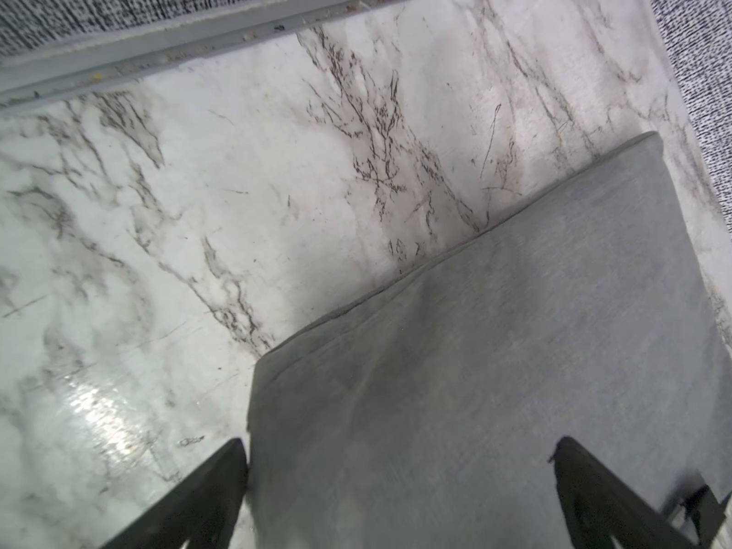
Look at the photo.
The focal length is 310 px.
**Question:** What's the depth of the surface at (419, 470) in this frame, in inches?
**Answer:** 5.9 inches

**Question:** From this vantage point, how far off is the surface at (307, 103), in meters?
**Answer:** 0.192 meters

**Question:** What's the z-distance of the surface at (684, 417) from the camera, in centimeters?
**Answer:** 21.6 centimeters

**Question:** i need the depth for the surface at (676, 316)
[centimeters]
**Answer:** 22.1 centimeters

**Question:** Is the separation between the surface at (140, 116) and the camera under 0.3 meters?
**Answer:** yep

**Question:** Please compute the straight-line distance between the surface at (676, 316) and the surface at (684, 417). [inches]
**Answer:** 2.9 inches

